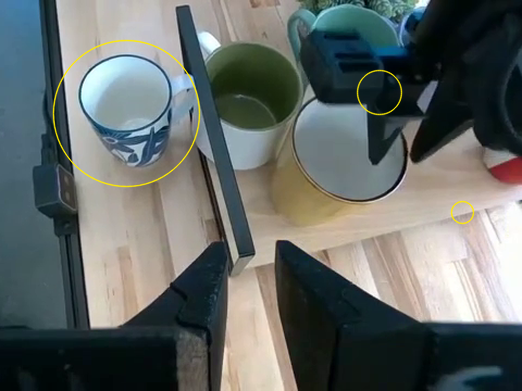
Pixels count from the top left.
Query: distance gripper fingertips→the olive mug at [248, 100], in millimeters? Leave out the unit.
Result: 311
